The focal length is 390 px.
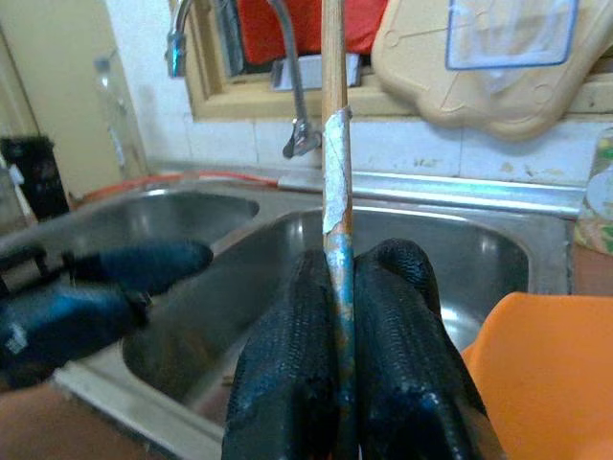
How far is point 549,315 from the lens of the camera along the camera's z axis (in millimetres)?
219

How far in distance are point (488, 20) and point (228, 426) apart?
50.7 centimetres

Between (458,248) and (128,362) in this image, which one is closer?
(128,362)

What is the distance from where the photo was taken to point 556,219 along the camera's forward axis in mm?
455

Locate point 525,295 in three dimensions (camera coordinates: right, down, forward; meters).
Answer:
(0.127, 0.040, 0.223)

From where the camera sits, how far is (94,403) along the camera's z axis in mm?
293

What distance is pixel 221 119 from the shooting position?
0.781 meters

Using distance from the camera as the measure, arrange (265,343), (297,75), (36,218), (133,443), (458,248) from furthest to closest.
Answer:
(36,218)
(297,75)
(458,248)
(133,443)
(265,343)

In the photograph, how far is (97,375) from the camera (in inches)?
12.57

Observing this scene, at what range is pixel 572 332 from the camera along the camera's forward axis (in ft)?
0.711

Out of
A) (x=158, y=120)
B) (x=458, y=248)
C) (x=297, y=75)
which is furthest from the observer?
(x=158, y=120)

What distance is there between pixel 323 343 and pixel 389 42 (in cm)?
55.3

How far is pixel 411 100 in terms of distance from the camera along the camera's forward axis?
55.0 cm

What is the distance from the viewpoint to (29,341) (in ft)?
0.468

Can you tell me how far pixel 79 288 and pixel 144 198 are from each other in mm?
655

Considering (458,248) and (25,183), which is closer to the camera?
(458,248)

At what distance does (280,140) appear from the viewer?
2.342 feet

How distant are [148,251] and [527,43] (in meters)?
0.448

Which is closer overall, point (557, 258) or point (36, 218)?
point (557, 258)

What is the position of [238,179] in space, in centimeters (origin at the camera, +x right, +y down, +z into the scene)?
(-12.9, -9.2, 74.9)

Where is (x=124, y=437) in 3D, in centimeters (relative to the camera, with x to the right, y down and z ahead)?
(-12.6, 14.6, 26.8)

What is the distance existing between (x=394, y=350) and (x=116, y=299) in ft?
0.393

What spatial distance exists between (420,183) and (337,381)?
54.0 cm
